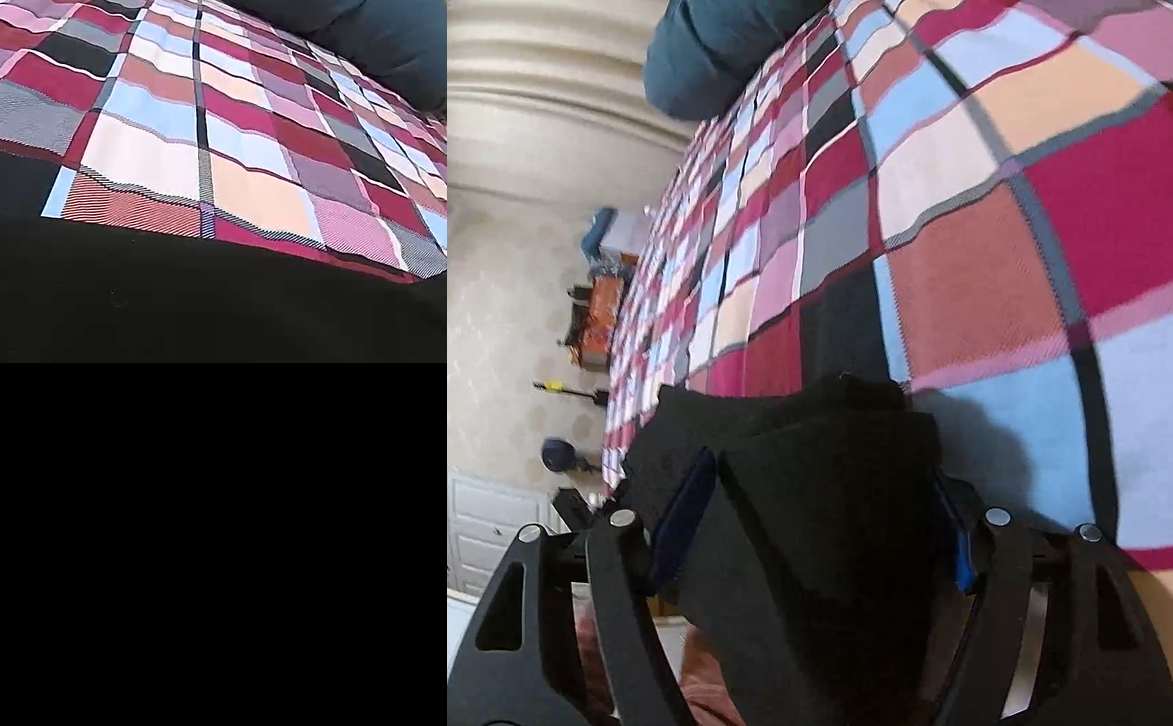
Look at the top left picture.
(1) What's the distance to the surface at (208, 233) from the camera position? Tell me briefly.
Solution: The z-distance from the camera to the surface at (208, 233) is 180 mm.
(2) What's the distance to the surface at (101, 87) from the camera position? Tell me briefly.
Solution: The z-distance from the camera to the surface at (101, 87) is 257 mm.
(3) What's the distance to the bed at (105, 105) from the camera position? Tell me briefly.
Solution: The z-distance from the camera to the bed at (105, 105) is 239 mm.
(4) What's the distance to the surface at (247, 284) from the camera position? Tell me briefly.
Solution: The z-distance from the camera to the surface at (247, 284) is 161 mm.
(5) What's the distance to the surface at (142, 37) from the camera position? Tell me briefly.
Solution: The z-distance from the camera to the surface at (142, 37) is 380 mm.
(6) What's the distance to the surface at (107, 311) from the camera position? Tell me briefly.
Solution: The z-distance from the camera to the surface at (107, 311) is 134 mm.
